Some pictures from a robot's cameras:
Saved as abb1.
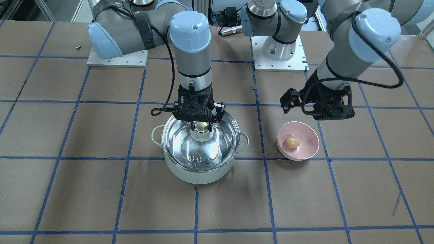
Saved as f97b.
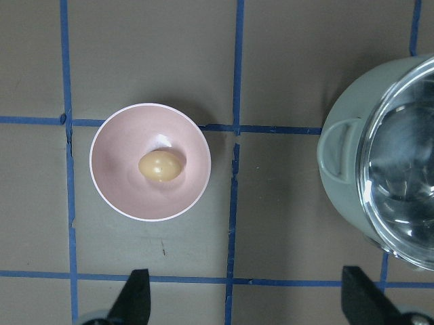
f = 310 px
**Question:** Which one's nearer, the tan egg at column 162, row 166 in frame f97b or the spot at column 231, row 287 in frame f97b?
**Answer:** the tan egg at column 162, row 166 in frame f97b

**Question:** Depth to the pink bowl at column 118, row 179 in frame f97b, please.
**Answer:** ~0.431 m

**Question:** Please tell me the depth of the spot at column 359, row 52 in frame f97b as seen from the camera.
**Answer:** ~0.436 m

